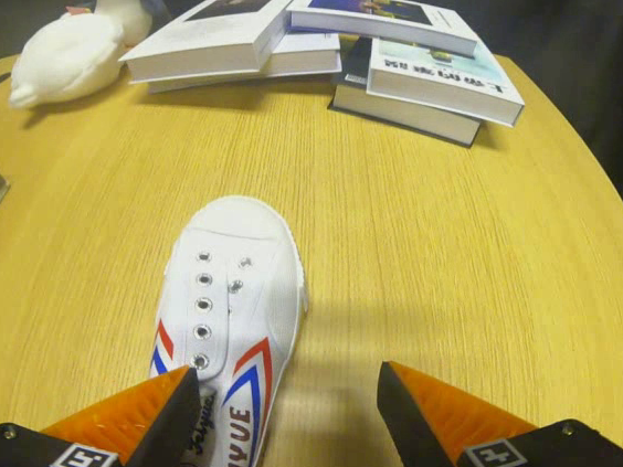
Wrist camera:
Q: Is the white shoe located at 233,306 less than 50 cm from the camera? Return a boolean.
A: true
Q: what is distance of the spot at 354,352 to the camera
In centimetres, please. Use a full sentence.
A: From where the picture was taken, the spot at 354,352 is about 22.8 cm away.
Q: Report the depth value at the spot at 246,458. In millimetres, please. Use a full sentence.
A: Along the camera's viewing axis, the spot at 246,458 is 142 mm out.
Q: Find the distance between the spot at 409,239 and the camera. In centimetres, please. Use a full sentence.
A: In camera coordinates, the spot at 409,239 has a depth of 28.5 cm.
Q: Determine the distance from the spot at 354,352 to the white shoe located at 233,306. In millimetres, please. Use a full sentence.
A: Taking depth into account, the spot at 354,352 and the white shoe located at 233,306 are 92 mm apart.
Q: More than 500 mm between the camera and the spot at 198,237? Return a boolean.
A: false
